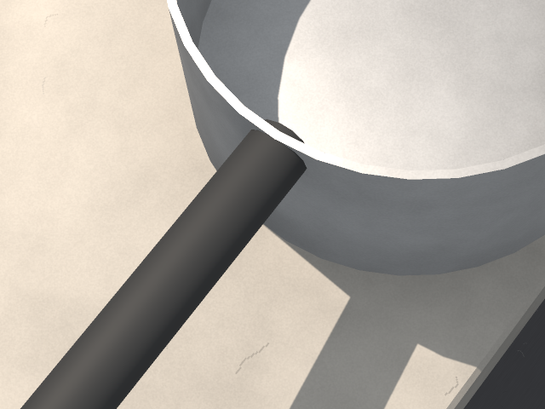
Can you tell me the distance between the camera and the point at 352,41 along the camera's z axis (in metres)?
0.66

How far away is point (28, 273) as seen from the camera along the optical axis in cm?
63.7

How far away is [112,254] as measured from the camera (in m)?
0.64

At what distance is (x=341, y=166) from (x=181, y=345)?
4.49 inches

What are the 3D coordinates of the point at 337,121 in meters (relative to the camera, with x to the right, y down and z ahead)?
(0.024, -0.031, 0.651)

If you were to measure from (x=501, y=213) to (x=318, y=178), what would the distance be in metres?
0.07

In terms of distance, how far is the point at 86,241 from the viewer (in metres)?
0.64

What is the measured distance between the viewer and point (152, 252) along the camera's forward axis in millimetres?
531

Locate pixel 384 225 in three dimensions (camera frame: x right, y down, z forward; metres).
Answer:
(0.037, 0.007, 0.585)

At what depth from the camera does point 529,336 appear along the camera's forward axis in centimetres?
132.4

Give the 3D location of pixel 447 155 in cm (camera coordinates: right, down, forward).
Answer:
(6.4, -1.8, 64.5)

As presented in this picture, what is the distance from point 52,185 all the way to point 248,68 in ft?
0.28

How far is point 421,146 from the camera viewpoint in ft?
2.12

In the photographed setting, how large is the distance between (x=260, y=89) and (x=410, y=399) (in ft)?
0.42

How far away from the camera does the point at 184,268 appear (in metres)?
0.52

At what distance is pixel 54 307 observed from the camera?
2.072ft

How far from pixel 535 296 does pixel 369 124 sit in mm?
88

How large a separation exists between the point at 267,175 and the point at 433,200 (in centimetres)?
5.6
